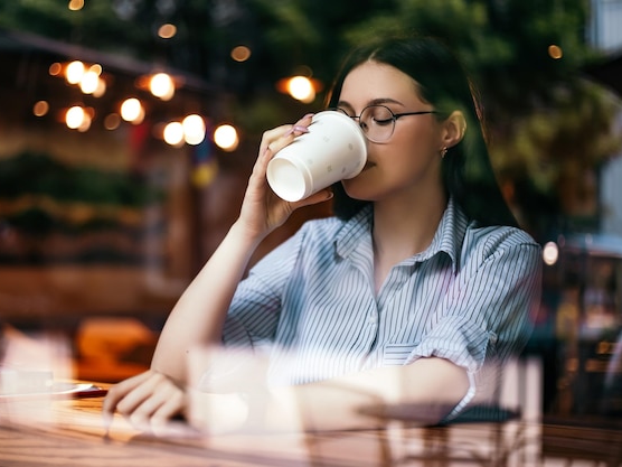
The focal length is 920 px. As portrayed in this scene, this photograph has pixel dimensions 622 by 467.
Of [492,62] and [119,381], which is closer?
[119,381]

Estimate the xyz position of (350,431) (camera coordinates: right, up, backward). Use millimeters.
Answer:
(57, -283, -1313)

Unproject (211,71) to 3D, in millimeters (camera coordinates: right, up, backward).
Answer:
(-248, 407, -2305)

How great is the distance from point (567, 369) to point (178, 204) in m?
1.94

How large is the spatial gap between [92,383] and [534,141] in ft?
3.86

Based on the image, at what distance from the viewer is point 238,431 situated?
4.29 feet

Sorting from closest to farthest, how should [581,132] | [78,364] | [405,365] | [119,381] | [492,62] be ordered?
[405,365] < [119,381] < [492,62] < [581,132] < [78,364]

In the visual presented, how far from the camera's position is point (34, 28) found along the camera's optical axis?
273 cm

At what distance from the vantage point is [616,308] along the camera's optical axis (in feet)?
8.35

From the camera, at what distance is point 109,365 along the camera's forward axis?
8.59ft

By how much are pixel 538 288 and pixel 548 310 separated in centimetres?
64

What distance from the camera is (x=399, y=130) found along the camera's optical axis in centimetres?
133

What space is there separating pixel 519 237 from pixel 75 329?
154 inches

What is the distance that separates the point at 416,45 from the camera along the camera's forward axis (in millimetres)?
1426

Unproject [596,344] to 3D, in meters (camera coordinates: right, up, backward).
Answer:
(0.80, -0.31, -2.58)

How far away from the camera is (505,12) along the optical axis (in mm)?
1999

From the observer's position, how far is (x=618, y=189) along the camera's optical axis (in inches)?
88.6

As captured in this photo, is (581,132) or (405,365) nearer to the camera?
(405,365)

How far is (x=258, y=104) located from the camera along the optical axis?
1807 mm

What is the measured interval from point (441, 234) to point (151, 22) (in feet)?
4.05

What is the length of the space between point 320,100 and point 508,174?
47cm

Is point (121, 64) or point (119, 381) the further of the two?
point (121, 64)

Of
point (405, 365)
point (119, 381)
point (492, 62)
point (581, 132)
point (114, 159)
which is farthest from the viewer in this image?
point (114, 159)
